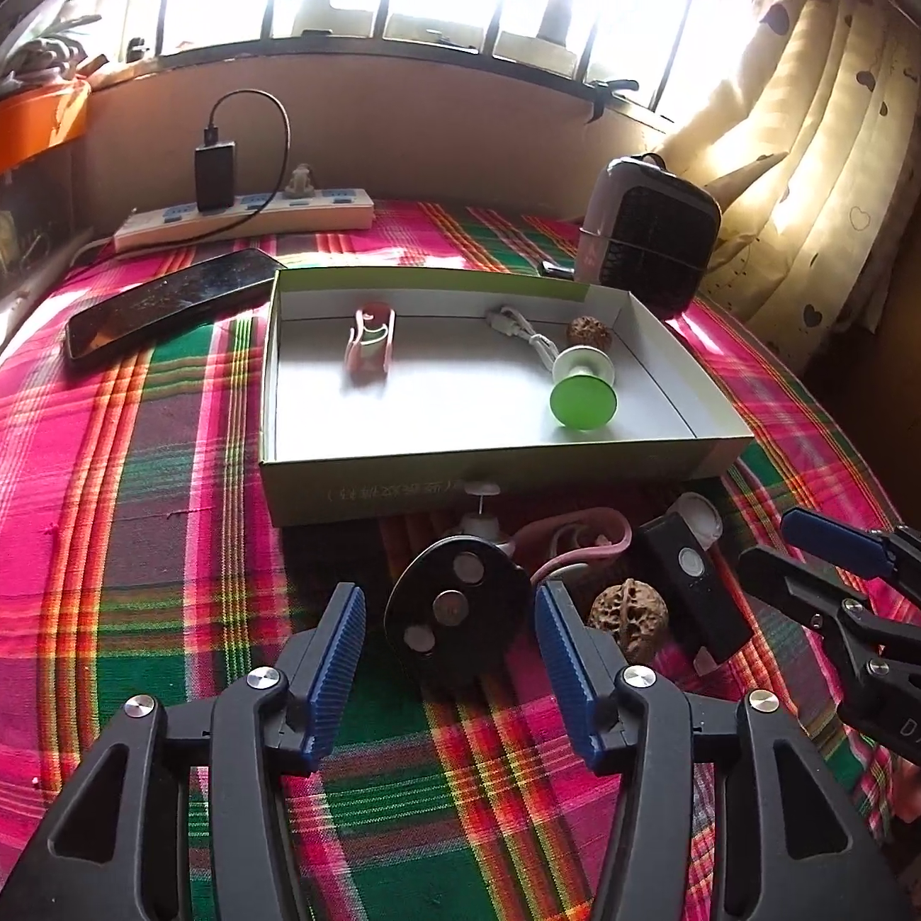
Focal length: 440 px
The power strip is the goal; which way does the black phone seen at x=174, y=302 move relative to the camera: farther or closer?
Farther

to bring the power strip to the pink clip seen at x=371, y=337, closer to camera or farther from camera?
Closer

State which way the black phone must move sideways for it to be horizontally centred in the photo.
Right

With the gripper fingers opening to 3.9 cm, is the pink clip narrow enough to fit between them?
Yes

The black phone stays where it is. Does the pink clip need to be moved left or right to reach it?
Left

With the black phone as the goal, is the required motion of the power strip to the left or to the right in the image?
Left

